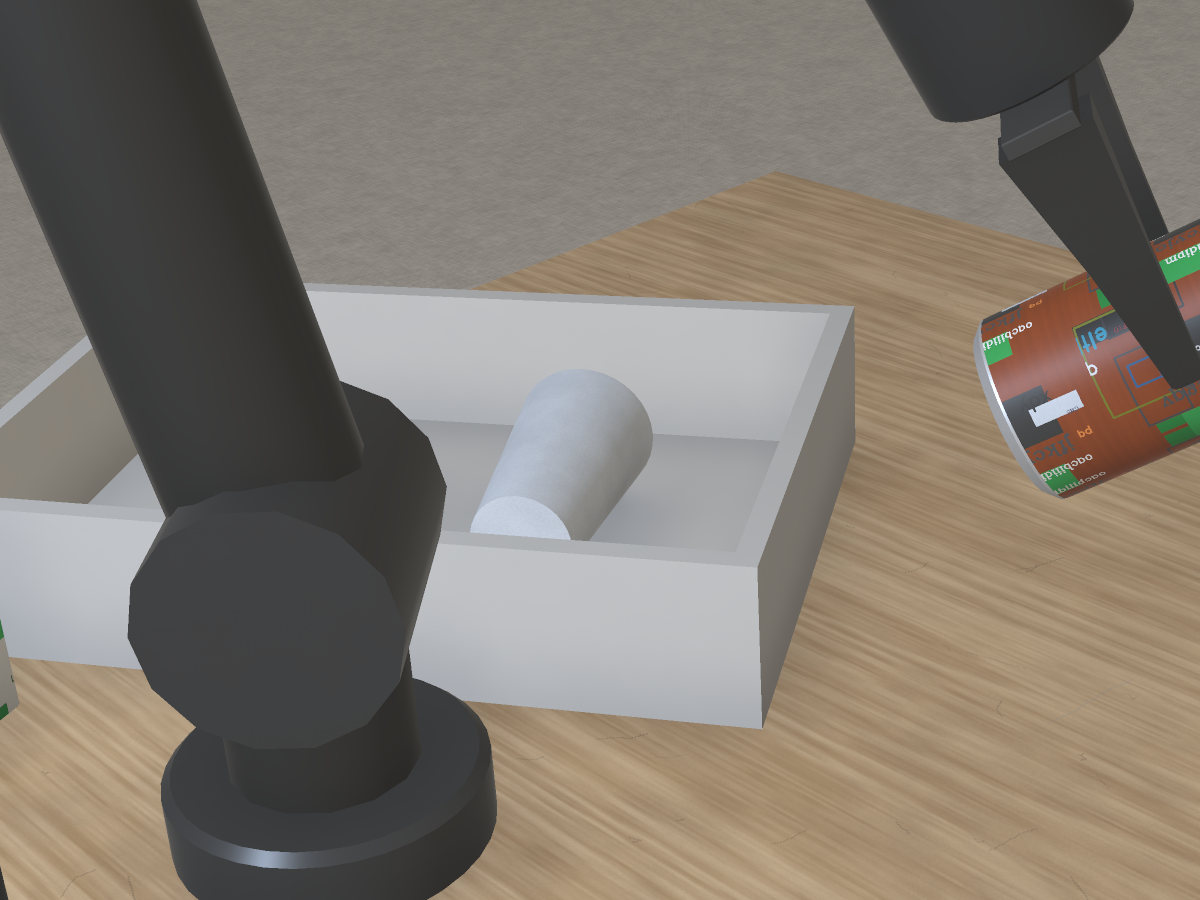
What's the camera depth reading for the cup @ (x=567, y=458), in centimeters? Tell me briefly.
It's about 90.7 cm away.
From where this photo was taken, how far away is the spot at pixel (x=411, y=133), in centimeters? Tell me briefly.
About 450.0 cm.
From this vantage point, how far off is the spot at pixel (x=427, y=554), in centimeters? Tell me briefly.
About 71.2 cm from the camera.
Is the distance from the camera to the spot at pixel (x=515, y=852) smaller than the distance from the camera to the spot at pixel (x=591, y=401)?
yes
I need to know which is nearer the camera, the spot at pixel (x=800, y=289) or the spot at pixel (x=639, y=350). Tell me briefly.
It's the spot at pixel (x=639, y=350).
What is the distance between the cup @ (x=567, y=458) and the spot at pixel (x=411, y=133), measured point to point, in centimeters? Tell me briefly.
I get 368.4 cm.
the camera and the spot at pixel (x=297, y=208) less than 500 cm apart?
yes
